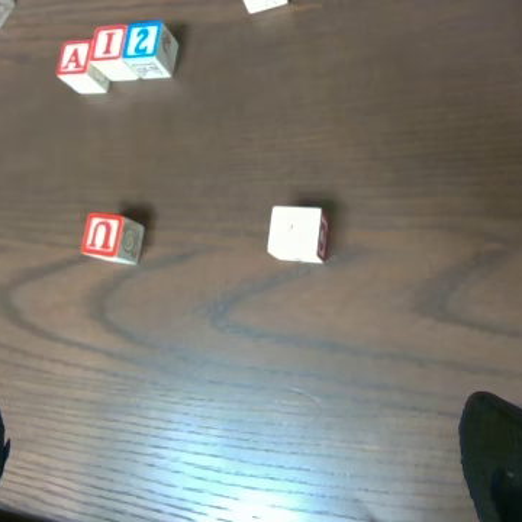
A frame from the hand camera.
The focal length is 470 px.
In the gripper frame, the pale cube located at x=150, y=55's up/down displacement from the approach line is 0.064 meters up.
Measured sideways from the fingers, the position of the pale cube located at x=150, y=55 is 0.057 meters to the left.
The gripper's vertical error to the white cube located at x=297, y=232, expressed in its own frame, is 0.031 meters down.
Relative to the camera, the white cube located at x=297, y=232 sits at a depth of 0.281 meters.
